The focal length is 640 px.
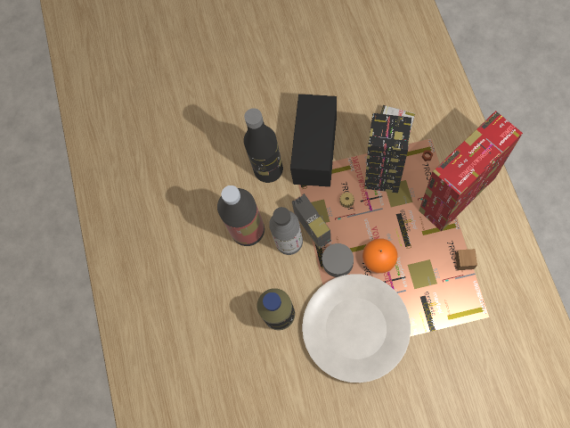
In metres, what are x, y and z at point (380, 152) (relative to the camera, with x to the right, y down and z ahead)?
(0.164, -0.106, 1.085)

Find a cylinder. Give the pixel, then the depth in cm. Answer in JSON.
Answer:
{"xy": [337, 259], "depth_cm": 119.3}

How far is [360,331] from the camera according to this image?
117.2 cm

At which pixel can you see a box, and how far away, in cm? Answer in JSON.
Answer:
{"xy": [468, 170], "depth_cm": 104.0}

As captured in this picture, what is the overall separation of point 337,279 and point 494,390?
0.34 metres

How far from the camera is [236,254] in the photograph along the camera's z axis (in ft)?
4.08

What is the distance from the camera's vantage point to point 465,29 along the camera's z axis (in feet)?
7.78

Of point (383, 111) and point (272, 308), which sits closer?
point (272, 308)

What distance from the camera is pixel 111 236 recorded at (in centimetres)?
127.8

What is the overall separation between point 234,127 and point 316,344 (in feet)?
1.57

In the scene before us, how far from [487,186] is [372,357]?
40.5cm

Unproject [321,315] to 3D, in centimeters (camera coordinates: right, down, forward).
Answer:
(6.9, 18.8, 118.3)

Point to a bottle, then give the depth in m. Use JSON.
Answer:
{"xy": [276, 308], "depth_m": 1.075}

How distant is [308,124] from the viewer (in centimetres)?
122.5

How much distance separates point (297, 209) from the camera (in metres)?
1.19

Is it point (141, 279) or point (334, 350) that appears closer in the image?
point (334, 350)

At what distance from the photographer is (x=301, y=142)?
1215 mm

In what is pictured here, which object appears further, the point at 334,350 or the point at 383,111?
the point at 383,111

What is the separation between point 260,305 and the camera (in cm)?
110.4

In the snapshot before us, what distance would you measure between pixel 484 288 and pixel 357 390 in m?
0.30
